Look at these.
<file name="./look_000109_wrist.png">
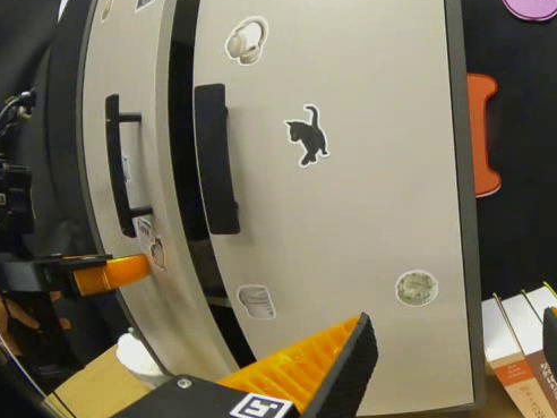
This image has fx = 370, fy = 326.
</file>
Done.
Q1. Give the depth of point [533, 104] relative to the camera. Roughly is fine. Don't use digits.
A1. sixty-four centimetres

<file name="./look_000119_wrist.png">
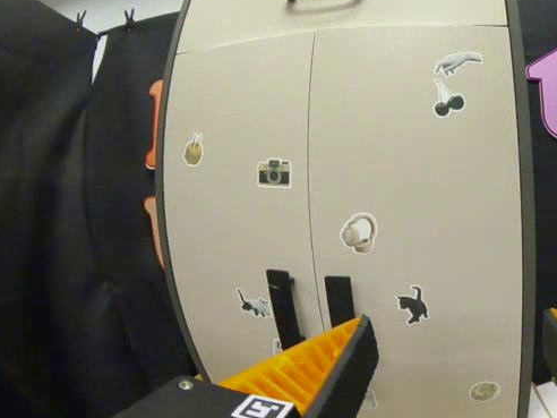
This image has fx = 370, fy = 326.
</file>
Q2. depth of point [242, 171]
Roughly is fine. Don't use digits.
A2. forty-six centimetres

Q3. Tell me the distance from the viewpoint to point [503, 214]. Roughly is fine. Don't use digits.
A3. thirty-five centimetres

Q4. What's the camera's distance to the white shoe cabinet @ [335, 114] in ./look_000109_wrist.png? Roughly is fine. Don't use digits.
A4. thirty centimetres

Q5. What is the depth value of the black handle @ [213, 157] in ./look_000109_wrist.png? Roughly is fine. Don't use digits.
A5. twenty-nine centimetres

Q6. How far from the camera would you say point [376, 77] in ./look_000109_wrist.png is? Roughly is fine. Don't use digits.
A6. twenty-nine centimetres

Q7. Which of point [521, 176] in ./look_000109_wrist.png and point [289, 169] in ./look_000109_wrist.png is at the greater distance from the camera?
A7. point [521, 176] in ./look_000109_wrist.png

